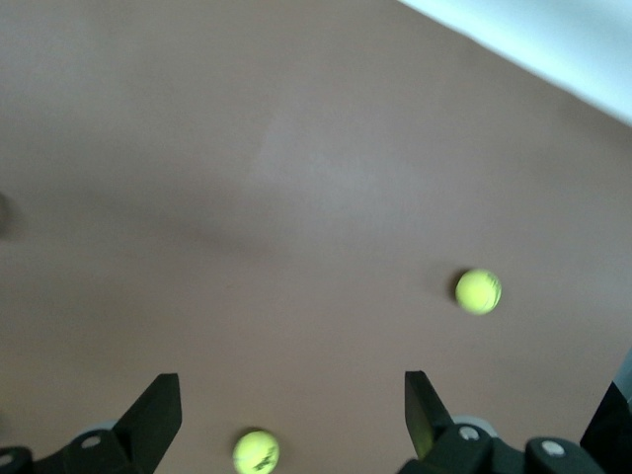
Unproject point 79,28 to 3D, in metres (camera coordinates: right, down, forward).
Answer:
(-0.332, -0.293, 0.526)

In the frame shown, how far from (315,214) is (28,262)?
44.2cm

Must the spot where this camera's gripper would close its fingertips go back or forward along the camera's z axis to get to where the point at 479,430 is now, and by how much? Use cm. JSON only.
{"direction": "back", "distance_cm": 5.8}

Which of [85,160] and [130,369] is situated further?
[130,369]

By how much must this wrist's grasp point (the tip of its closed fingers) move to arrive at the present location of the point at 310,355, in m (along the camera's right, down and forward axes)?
(-0.002, 0.137, 0.482)

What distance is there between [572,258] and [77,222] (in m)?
0.82

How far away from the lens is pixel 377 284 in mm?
637

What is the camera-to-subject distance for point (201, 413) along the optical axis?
0.64 metres

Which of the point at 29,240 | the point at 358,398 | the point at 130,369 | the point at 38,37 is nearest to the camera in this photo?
the point at 38,37

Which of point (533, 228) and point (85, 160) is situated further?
point (533, 228)

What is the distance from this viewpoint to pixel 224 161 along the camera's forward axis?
578 millimetres

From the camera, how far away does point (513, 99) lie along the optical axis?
608mm

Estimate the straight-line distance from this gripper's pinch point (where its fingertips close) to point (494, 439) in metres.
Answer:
0.09

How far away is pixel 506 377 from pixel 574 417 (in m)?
0.17

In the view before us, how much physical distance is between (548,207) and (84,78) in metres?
0.75

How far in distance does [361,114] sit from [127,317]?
487 mm

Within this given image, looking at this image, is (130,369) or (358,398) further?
(358,398)

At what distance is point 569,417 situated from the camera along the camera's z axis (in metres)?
0.72

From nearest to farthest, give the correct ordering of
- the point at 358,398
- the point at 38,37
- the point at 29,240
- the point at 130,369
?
the point at 38,37 < the point at 29,240 < the point at 130,369 < the point at 358,398

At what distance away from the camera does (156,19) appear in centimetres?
53.4

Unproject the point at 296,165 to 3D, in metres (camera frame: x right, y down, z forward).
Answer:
(-0.033, -0.113, 0.590)

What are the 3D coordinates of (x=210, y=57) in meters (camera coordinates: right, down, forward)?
(-0.156, -0.262, 0.551)

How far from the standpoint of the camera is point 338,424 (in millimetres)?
673

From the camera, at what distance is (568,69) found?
1.988 feet

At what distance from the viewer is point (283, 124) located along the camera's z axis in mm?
578

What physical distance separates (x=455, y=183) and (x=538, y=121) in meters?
0.17

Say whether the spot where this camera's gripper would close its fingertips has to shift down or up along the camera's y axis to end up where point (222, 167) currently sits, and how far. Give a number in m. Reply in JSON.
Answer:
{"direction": "up", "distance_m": 0.168}
